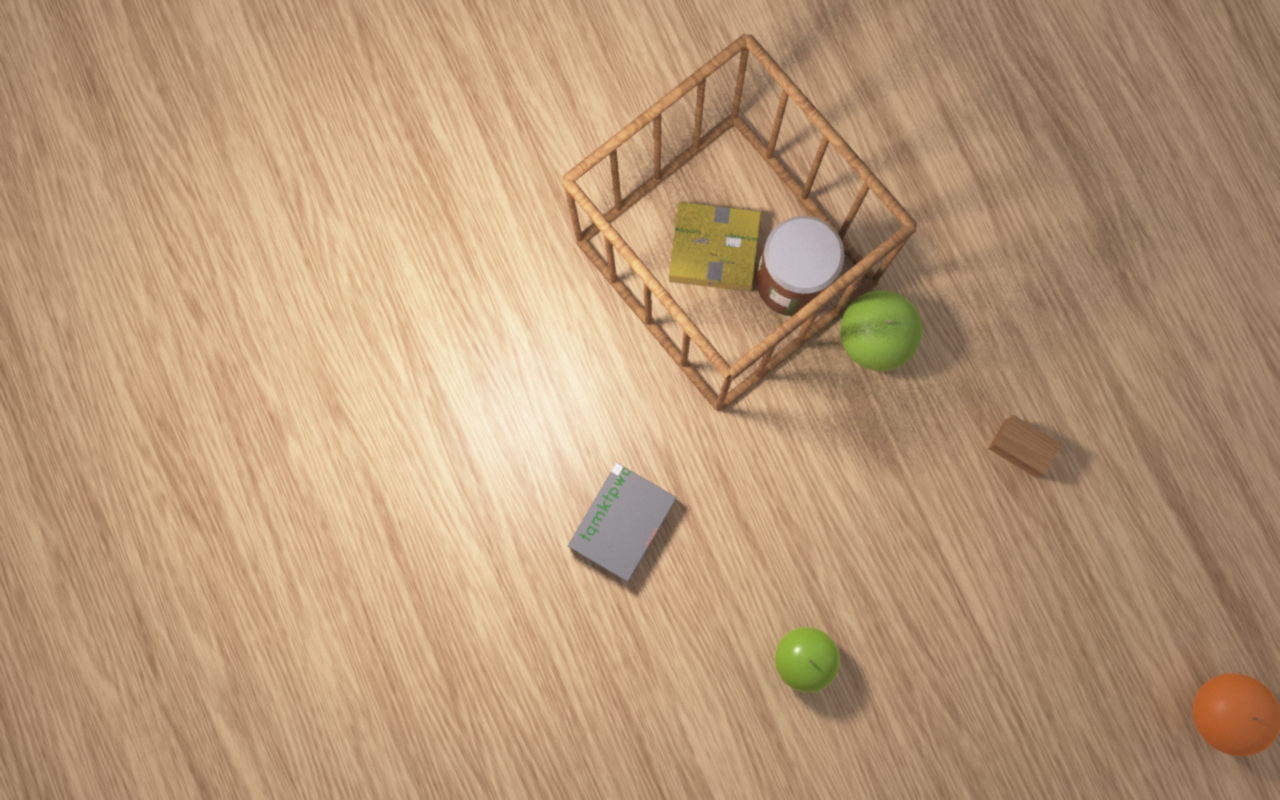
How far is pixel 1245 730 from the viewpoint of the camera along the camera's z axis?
1160 millimetres

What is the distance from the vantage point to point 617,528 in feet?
4.04

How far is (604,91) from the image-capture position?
52.24 inches

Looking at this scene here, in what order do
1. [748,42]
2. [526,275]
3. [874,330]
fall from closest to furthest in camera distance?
[748,42] → [874,330] → [526,275]

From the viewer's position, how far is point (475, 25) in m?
1.34

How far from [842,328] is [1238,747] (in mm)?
523

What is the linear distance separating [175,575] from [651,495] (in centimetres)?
47.4

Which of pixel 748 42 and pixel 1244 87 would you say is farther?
pixel 1244 87

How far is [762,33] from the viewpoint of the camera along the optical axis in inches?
52.50

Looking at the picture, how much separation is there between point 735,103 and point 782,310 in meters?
0.21

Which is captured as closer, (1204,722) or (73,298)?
(1204,722)

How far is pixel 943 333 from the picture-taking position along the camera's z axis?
4.216 ft

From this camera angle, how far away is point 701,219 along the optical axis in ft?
4.19

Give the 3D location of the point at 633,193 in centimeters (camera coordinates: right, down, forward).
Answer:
(-0.7, -20.8, 129.8)

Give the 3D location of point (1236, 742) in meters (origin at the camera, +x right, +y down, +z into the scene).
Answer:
(0.540, 0.310, 1.165)

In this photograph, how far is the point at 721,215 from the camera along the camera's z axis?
4.193ft

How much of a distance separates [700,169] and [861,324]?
23.9cm

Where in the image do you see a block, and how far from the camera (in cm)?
[1025, 446], 123.5 cm

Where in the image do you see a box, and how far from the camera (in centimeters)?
(622,522), 123.4 centimeters
